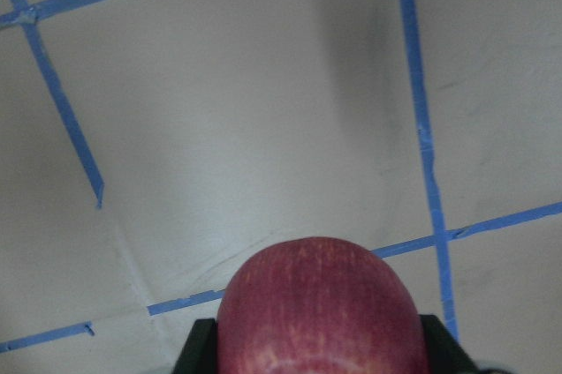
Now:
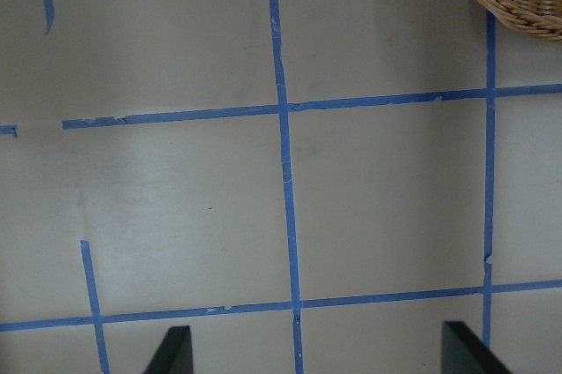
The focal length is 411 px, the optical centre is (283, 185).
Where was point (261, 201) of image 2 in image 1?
hidden
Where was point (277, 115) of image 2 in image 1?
[432, 247]
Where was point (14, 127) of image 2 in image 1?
[88, 325]
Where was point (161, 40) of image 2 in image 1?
[260, 185]
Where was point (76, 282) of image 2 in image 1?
out of view
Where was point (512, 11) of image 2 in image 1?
out of view
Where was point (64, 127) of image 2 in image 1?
[151, 312]
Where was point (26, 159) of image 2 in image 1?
[111, 354]
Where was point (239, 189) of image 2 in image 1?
hidden
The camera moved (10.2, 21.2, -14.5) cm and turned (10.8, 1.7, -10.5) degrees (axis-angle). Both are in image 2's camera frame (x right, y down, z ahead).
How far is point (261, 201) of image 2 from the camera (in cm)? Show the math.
Match in image 1: hidden, so can't triangulate
Depth by eye ≈ 48.2 cm
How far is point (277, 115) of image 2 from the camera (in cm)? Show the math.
Match in image 1: (432, 247)
Lens distortion: small
Corrected for the turn = (432, 247) rotated by (-10.8, -1.7, 10.5) degrees = (404, 355)
Shift in y = 355 − 115 = 240 px
Pixels from centre = 355 − 185 = 170 px
Depth = (focal length × move down − pixels from centre × move ahead) / shift = (411 × 21.2 − 170 × (-14.5)) / 240 = (8713.2 − (-2465)) / 240 = 11178.2 / 240 = 46.6 cm
